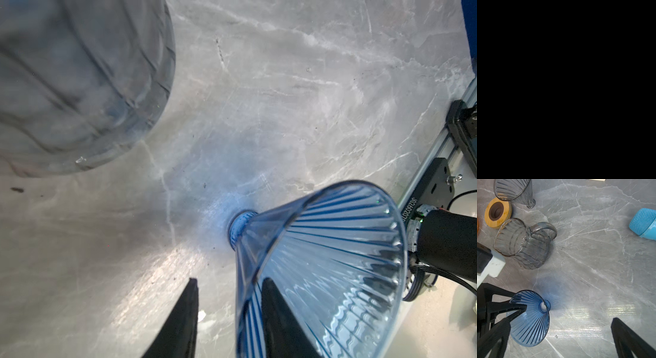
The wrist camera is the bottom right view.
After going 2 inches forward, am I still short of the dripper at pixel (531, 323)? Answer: Yes
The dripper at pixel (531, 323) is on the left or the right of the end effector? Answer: Left
